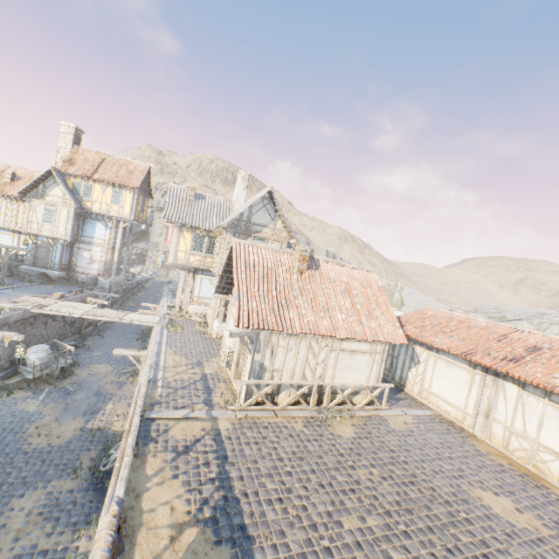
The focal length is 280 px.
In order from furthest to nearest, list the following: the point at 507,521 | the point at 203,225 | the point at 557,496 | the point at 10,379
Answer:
the point at 203,225 > the point at 10,379 > the point at 557,496 > the point at 507,521

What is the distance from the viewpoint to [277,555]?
203 inches

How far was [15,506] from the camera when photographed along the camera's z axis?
835 cm

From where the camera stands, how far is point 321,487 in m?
6.98

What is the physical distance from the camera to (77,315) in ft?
54.7

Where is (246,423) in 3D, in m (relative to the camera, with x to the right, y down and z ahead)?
(-1.07, 4.70, 9.14)

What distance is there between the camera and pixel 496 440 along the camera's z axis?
1062 cm

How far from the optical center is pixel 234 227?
17.6 meters

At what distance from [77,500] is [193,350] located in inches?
276

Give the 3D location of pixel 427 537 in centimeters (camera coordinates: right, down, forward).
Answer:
(325, 567, 614)

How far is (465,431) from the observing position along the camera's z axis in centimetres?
1152

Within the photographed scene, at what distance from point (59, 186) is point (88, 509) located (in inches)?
1045

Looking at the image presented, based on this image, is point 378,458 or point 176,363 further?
point 176,363

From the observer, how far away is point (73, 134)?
26688 mm

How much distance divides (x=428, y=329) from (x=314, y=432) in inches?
338

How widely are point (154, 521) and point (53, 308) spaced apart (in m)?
15.9

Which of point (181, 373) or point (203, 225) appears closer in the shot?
point (181, 373)

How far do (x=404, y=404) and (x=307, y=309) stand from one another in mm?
6899

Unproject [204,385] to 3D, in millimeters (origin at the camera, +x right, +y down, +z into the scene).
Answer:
(-2985, 4242, 11172)

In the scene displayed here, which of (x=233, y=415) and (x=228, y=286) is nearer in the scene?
(x=233, y=415)

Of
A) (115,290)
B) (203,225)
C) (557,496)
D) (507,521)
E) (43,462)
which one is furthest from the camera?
(115,290)

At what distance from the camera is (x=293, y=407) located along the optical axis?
408 inches

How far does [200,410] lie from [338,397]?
5.28 meters
